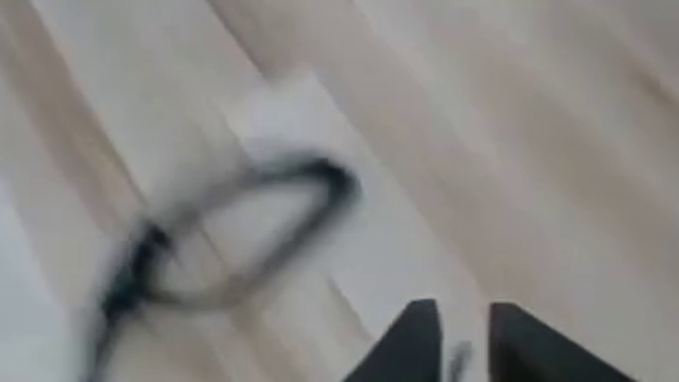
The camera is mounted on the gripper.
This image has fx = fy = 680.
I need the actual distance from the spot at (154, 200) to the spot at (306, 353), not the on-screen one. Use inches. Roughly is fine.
Around 3 inches.
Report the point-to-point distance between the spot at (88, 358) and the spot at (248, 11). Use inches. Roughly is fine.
roughly 7 inches
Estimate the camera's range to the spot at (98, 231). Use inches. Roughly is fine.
The spot at (98, 231) sits about 10 inches away.
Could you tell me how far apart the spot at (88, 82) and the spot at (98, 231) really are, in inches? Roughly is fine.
It's about 3 inches.
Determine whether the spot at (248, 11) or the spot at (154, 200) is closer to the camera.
It looks like the spot at (154, 200) is nearer.
